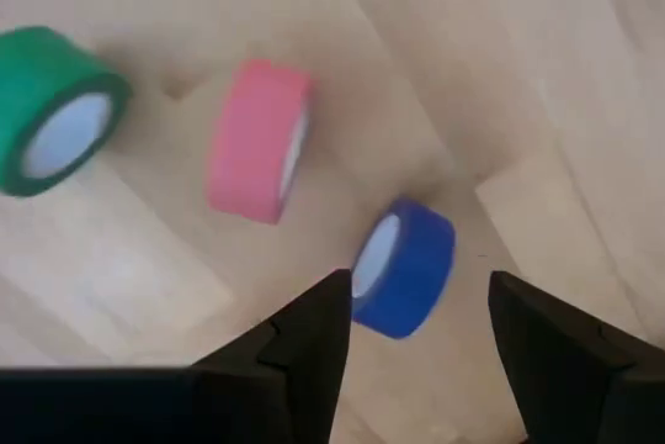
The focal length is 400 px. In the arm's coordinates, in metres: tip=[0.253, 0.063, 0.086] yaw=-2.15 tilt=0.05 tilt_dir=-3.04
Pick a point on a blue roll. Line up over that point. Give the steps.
Blue roll: at (404, 259)
Going straight down, the gripper lands at: (409, 216)
Error right in the image ≈ -0.002 m
Error up in the image ≈ -0.011 m
Image right, in the arm's axes = (cos(yaw), sin(yaw)) = (cos(-2.15), sin(-2.15)) = (-0.547, -0.837)
Image up, in the arm's axes = (-sin(yaw), cos(yaw)) = (0.837, -0.547)
Move = error right × image right + error up × image up = -0.002 × (-0.547, -0.837) + (-0.011) × (0.837, -0.547) = (-0.008, 0.008) m
Goal = tip + move = (0.253, 0.063) + (-0.008, 0.008) = (0.245, 0.071) m
Length of the move = √((-0.008)² + 0.008²) = 0.011 m
Lined up before the move (within 0.02 m)? 0.011 < 0.02, so yes
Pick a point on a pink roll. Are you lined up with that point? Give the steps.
Pink roll: at (261, 127)
Going straight down, the gripper lands at: (409, 216)
Error right in the image ≈ -0.050 m
Error up in the image ≈ 0.038 m
Image right, in the arm's axes = (cos(yaw), sin(yaw)) = (cos(-2.15), sin(-2.15)) = (-0.547, -0.837)
Image up, in the arm's axes = (-sin(yaw), cos(yaw)) = (0.837, -0.547)
Move = error right × image right + error up × image up = -0.050 × (-0.547, -0.837) + 0.038 × (0.837, -0.547) = (0.059, 0.021) m
Goal = tip + move = (0.253, 0.063) + (0.059, 0.021) = (0.312, 0.084) m
Length of the move = √(0.059² + 0.021²) = 0.063 m
Lined up (within 0.02 m)? 0.063 ≥ 0.02, so no
